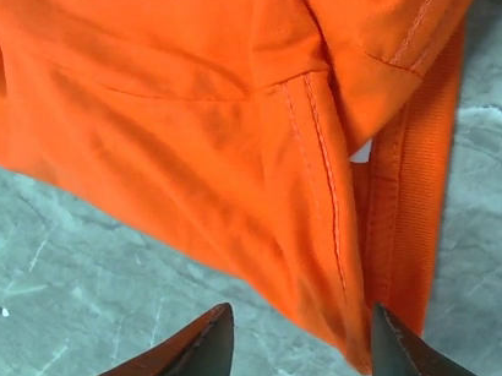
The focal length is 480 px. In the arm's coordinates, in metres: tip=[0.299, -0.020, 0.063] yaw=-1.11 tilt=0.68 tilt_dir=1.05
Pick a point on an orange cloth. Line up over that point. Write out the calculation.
Orange cloth: pixel (200, 99)
Where the gripper would land: (318, 300)
Error right in the image ≈ -0.057 m
Error up in the image ≈ 0.064 m
Image right, in the arm's axes = (cos(yaw), sin(yaw)) = (cos(-1.11), sin(-1.11)) = (0.445, -0.896)
Image up, in the arm's axes = (-sin(yaw), cos(yaw)) = (0.896, 0.445)
Move = error right × image right + error up × image up = -0.057 × (0.445, -0.896) + 0.064 × (0.896, 0.445) = (0.032, 0.080) m
New position = tip + move = (0.299, -0.020) + (0.032, 0.080) = (0.331, 0.060) m
Distance to move = √(0.032² + 0.080²) = 0.086 m
Lined up before moving (within 0.02 m)? 0.086 ≥ 0.02, so no
